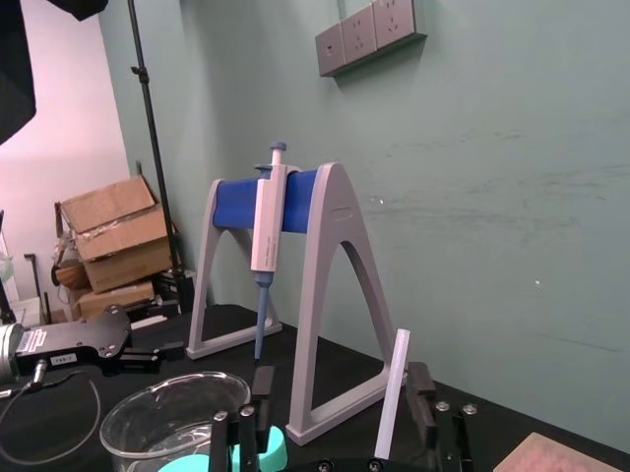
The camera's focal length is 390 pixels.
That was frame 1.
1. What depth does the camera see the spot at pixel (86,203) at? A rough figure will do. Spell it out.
One hundred sixty-four centimetres.
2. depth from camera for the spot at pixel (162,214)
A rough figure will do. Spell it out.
One hundred seventy-six centimetres.
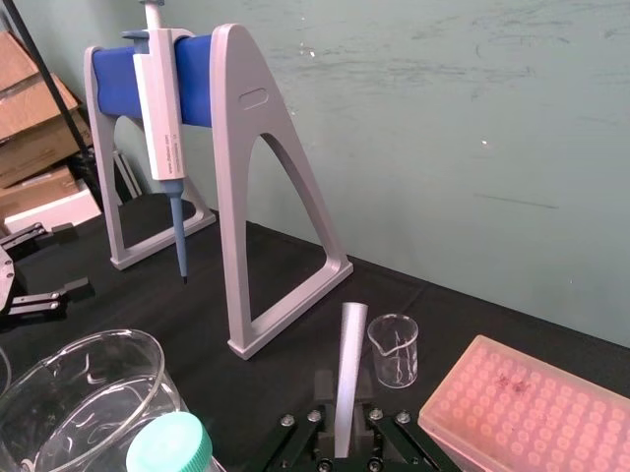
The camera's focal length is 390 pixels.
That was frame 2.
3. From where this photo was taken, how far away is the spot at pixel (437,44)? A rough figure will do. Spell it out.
Fifty-four centimetres.
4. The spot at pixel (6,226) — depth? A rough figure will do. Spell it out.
One hundred forty-three centimetres.
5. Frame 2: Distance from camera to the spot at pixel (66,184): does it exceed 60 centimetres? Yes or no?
Yes.
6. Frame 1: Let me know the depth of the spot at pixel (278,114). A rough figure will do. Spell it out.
One hundred six centimetres.
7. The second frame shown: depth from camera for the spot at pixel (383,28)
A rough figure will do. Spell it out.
Fifty-eight centimetres.
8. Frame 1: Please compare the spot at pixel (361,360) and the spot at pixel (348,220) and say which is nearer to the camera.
The spot at pixel (348,220).
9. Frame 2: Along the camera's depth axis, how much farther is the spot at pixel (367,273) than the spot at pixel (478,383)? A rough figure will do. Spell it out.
Twenty centimetres.
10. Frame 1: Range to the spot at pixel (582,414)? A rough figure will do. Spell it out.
Sixty centimetres.
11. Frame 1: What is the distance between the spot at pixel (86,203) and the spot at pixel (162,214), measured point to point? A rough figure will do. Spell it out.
Thirty-one centimetres.
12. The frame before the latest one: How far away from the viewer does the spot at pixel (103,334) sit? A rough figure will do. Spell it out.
Thirty-nine centimetres.
